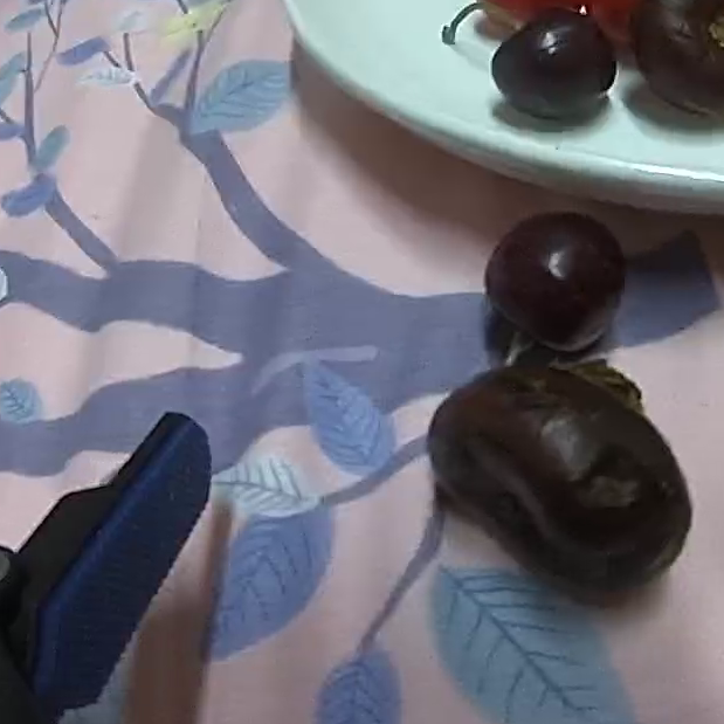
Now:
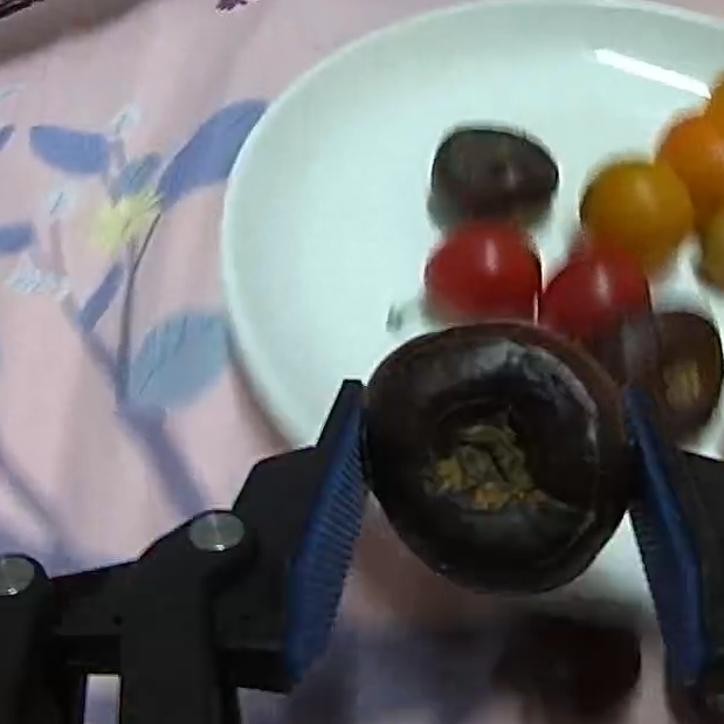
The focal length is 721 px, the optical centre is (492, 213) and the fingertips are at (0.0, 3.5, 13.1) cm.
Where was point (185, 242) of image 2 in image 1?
[249, 17]
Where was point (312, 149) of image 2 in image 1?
out of view
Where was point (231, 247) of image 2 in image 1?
out of view
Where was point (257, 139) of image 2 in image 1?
out of view
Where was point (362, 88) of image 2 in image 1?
out of view
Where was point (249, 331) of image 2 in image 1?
[315, 37]
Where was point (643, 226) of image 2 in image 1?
out of view
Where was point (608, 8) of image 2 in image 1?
out of view
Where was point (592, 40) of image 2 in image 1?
out of view
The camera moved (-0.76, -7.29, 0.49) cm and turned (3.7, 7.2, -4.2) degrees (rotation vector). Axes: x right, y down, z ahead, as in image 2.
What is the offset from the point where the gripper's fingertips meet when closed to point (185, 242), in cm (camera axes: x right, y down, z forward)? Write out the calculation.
Match in image 1: (249, 17)
Lens distortion: too large to triangulate
Estimated depth ≈ 23.1 cm
Right of the camera ≈ -10.5 cm
Down from the camera ≈ 1.0 cm
Offset = (right, down, depth) - fingertips = (-10.5, 1.0, 23.1) - (0.0, 3.5, 13.1) = (-10.5, -2.5, 10.0) cm
Would the fingertips close on that exact spot? no
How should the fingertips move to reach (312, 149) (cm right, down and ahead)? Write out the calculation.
Match in image 1: out of view, so can't triangulate
Estimated depth ≈ 24.0 cm
Right of the camera = (x - centre x) × depth / focal length = (312 - 492) × 24.0 / 721 = -6.0 cm
Down from the camera = (y - centre y) × depth / focal length = (149 - 213) × 24.0 / 721 = -2.1 cm
Offset = (right, down, depth) - fingertips = (-6.0, -2.1, 24.0) - (0.0, 3.5, 13.1) = (-6.0, -5.6, 10.9) cm
Would the fingertips close on that exact spot? no
